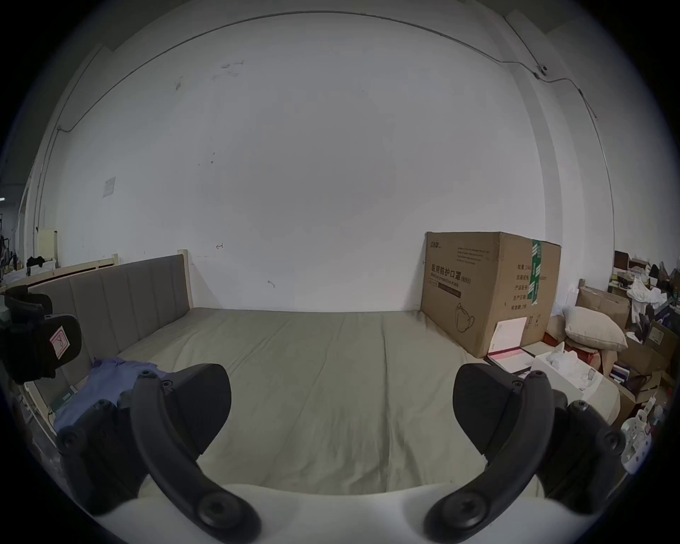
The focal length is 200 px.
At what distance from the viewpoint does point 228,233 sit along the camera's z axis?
1.073 m

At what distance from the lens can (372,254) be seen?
1146 millimetres

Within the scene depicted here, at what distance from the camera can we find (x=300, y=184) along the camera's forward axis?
41.44 inches

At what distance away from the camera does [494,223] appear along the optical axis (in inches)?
43.16

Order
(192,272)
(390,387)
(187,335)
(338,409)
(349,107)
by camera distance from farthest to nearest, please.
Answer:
(192,272), (349,107), (187,335), (390,387), (338,409)

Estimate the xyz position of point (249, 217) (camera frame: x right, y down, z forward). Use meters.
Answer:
(-0.527, -0.320, 1.066)

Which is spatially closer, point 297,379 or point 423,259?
point 297,379

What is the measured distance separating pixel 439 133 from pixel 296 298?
1.396 metres

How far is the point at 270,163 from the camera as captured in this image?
1019 mm

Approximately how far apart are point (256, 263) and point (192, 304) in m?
0.571

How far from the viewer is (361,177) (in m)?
1.064

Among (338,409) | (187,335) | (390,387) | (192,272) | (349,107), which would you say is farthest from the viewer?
(192,272)

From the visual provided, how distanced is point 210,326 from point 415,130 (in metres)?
1.625

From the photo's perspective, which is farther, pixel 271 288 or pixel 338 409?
pixel 271 288

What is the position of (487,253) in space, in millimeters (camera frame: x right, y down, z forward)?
(559, -73, 628)

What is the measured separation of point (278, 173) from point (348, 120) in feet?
1.742

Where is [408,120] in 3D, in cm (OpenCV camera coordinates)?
(43.3, -95.8, 98.7)

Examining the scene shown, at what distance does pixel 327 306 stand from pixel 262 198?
74.1cm

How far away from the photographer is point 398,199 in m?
1.095

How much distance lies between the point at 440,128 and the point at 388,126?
364 mm

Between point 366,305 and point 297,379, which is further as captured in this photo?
point 366,305

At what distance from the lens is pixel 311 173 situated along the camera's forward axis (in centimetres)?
104.5

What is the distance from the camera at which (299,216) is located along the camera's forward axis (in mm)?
1085
